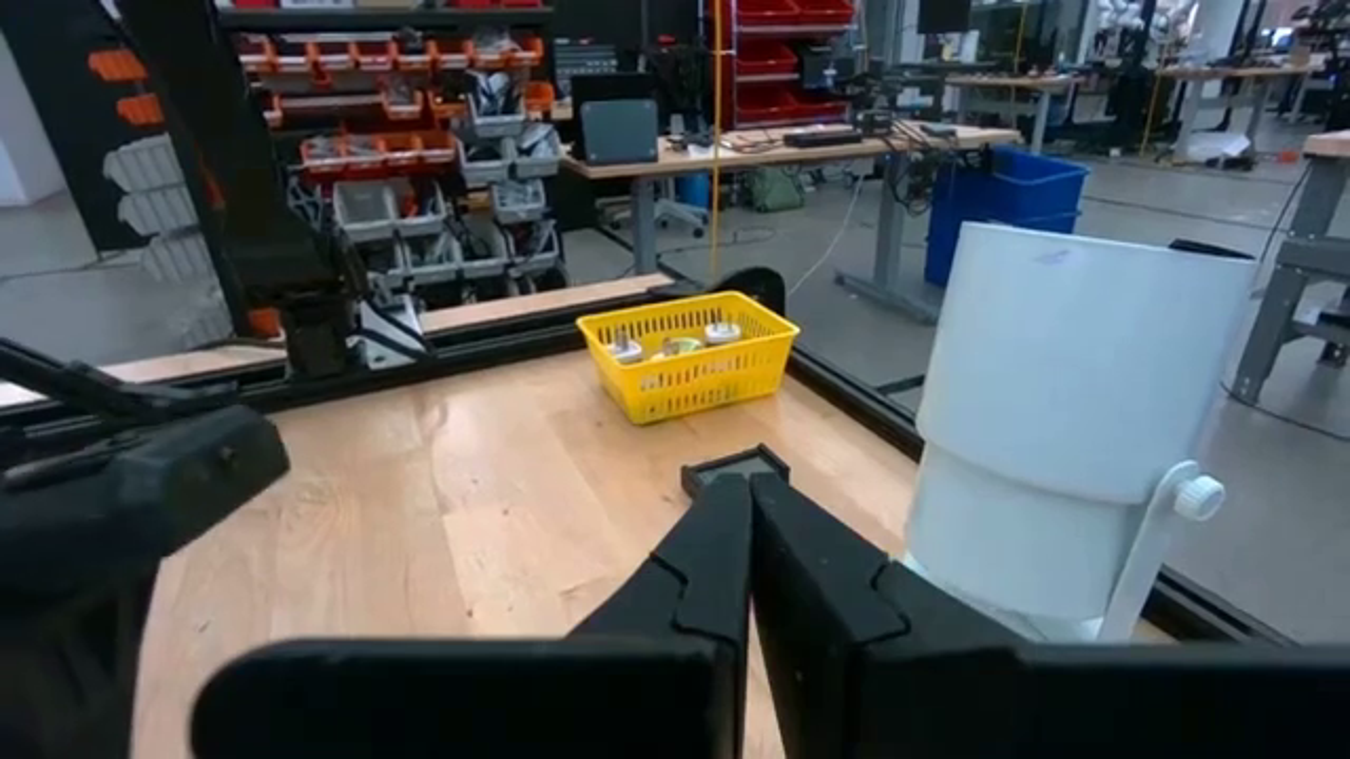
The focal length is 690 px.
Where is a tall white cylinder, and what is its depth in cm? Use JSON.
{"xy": [1085, 327], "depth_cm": 24.2}
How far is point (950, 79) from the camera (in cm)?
436.7
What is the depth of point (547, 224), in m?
2.297
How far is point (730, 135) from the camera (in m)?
2.574
